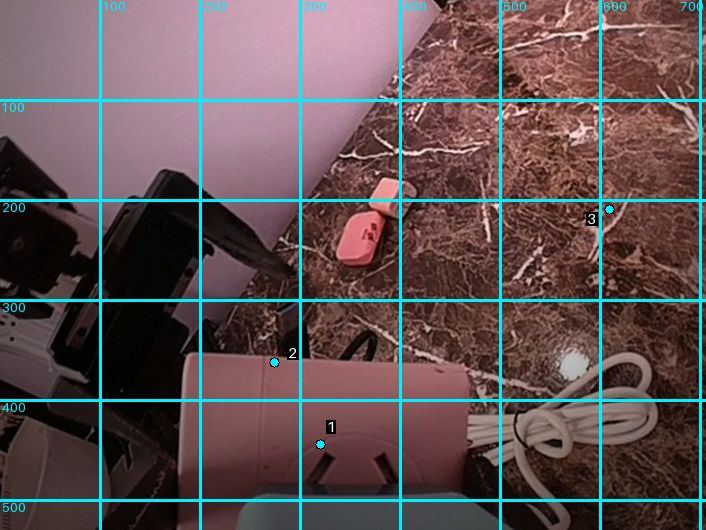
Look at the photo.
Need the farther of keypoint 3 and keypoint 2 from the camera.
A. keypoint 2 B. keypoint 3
B.
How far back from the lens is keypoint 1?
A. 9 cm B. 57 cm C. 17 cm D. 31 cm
A.
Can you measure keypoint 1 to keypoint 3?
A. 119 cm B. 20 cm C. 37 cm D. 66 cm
C.
